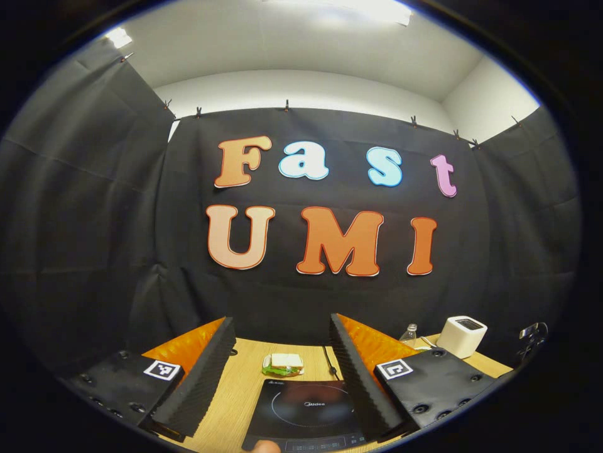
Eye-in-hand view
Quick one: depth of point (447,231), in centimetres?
80.6 centimetres
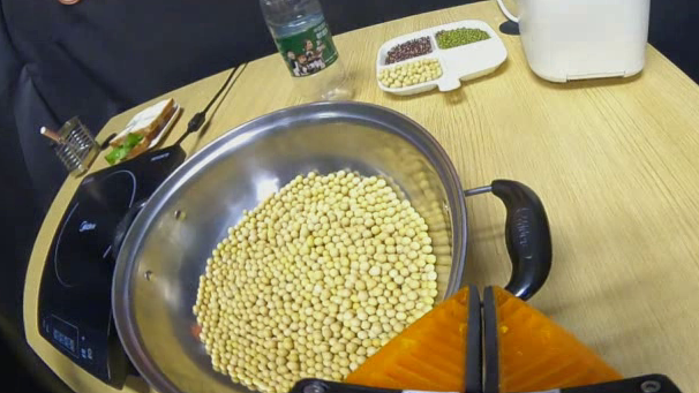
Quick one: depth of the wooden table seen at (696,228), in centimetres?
16.0 centimetres
